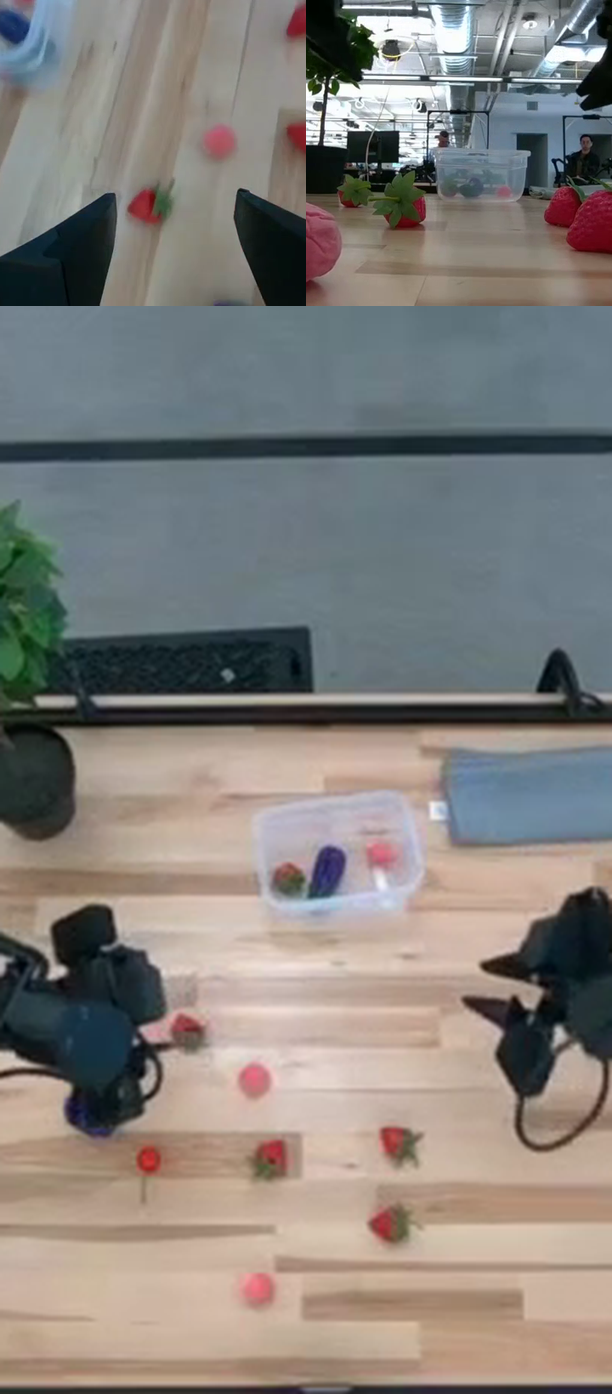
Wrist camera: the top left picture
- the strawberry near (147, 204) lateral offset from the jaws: left: 11 mm
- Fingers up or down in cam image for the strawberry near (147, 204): down
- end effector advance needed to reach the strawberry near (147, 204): 108 mm
